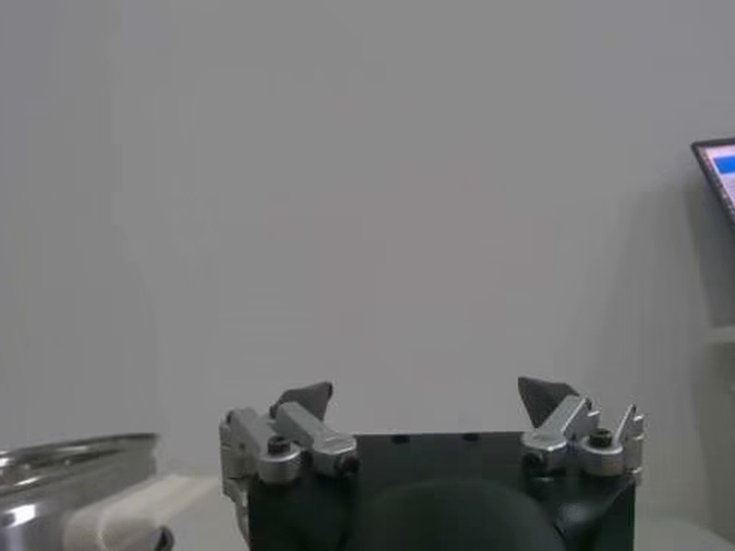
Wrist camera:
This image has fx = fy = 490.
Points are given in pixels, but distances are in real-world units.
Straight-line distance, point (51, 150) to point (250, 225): 289mm.
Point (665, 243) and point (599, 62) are 263mm apart.
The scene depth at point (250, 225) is 669mm.
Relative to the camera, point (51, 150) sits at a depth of 701mm.
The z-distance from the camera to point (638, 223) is 614mm.
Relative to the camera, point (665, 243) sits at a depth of 606mm.
